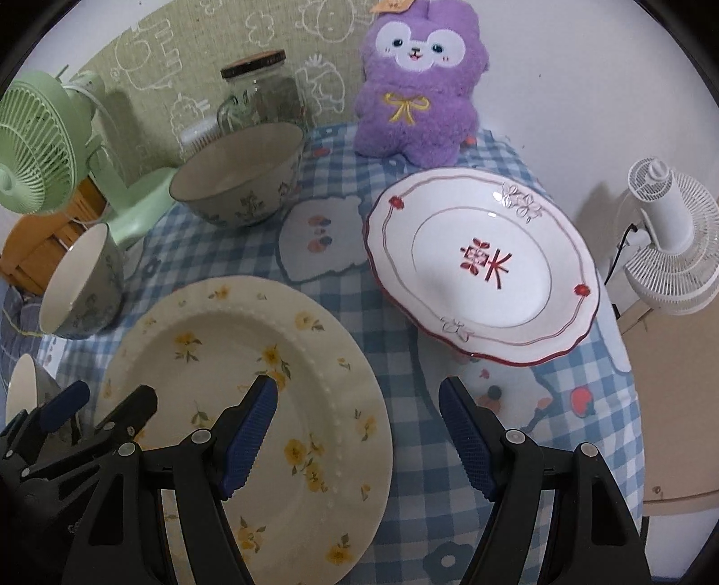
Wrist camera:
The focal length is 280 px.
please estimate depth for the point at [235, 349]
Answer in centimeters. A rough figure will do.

Maybe 16 centimeters.

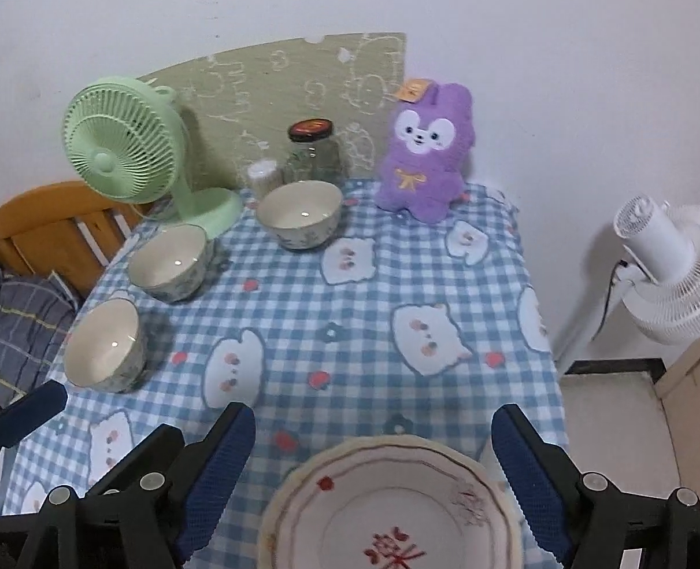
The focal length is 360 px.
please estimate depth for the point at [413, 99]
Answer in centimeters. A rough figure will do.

Maybe 48 centimeters.

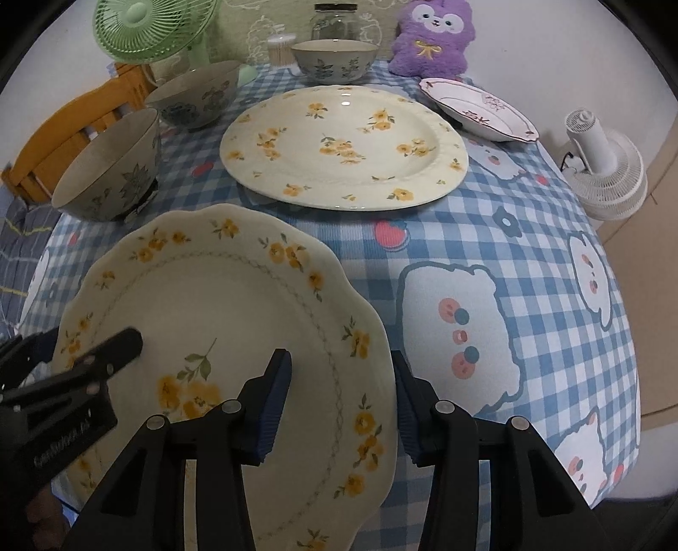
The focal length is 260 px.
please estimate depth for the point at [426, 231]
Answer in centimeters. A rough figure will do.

Maybe 17 centimeters.

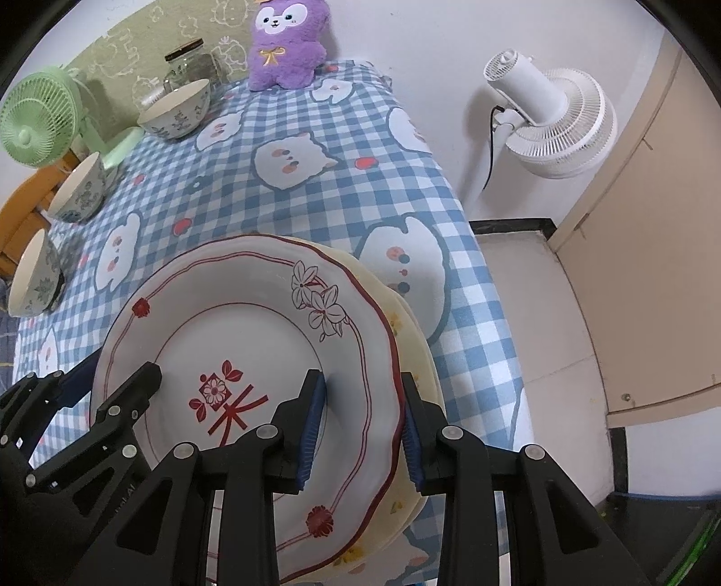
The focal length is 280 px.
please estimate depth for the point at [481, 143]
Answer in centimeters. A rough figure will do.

Maybe 63 centimeters.

